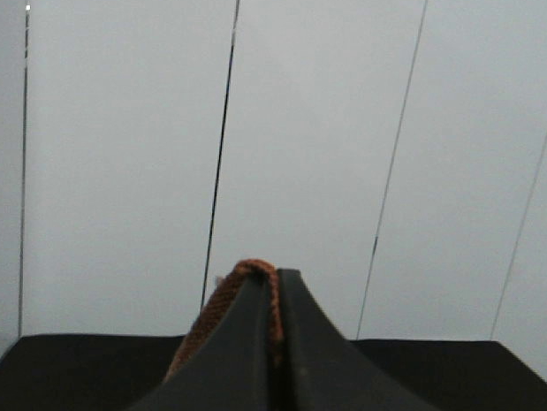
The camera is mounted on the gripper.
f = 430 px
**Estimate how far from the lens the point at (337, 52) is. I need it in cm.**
81.0 cm from the camera.

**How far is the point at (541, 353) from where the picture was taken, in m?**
1.156 m.

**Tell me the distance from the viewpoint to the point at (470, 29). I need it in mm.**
849 mm, roughly.

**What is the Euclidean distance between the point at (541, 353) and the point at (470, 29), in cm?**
Looks like 84.3 cm.

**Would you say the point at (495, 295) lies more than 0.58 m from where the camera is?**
yes

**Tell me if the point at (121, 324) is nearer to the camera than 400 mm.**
no

